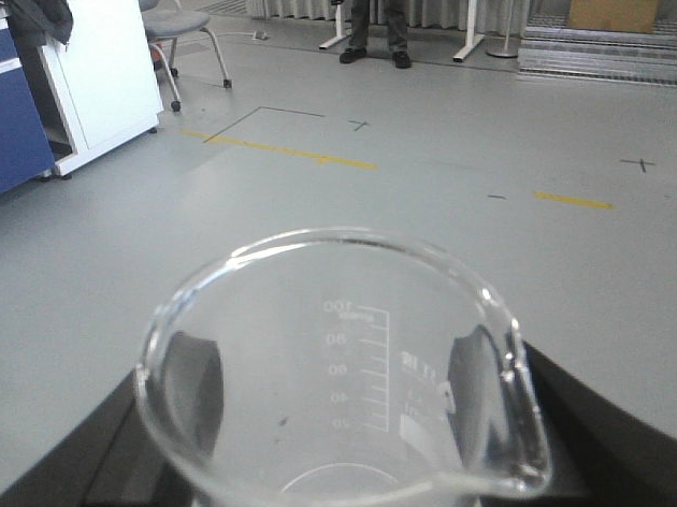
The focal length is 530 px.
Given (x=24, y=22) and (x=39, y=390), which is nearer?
(x=39, y=390)

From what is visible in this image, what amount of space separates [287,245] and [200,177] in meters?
2.36

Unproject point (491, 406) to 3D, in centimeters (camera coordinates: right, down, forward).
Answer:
(3.1, 3.1, 11.0)

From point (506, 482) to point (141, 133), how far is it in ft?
9.83

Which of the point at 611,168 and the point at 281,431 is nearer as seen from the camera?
the point at 281,431

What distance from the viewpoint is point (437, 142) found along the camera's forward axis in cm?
260.1

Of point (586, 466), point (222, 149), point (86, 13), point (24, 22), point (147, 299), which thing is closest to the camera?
point (586, 466)

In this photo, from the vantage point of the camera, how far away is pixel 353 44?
375.3 centimetres

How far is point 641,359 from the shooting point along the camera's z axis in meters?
1.43

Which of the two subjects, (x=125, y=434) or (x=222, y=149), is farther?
(x=222, y=149)

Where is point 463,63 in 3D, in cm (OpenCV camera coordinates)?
(86.0, -130.6, 362.4)

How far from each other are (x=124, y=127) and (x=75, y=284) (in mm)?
1117

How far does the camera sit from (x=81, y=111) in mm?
2371

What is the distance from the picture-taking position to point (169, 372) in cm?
10.9

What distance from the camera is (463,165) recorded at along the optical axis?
2390 mm

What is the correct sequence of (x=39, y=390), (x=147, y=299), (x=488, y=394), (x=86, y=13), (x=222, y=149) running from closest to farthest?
(x=488, y=394) < (x=39, y=390) < (x=147, y=299) < (x=86, y=13) < (x=222, y=149)

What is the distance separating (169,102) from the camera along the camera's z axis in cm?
320.7

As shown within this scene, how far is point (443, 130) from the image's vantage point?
2721 millimetres

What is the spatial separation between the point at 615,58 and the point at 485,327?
3.70 m

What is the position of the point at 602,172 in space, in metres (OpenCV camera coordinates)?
(1.130, -0.350, 2.287)

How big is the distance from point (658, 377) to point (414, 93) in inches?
88.34

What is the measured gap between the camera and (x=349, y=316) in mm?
135

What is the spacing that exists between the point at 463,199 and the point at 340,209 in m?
0.50
